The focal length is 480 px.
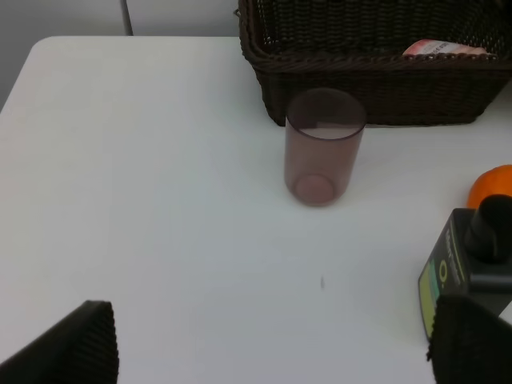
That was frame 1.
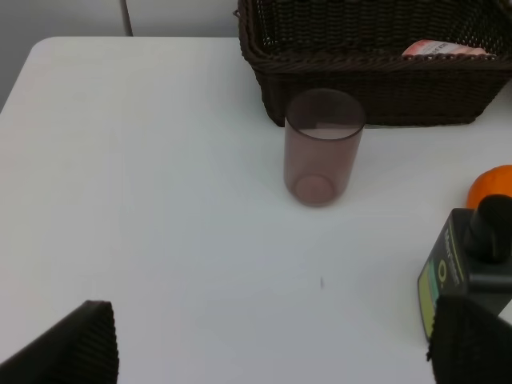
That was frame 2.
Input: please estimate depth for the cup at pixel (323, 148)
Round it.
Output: around 0.40 m
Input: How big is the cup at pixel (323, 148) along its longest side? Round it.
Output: around 0.11 m
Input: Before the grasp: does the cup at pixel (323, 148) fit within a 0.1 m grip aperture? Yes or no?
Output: yes
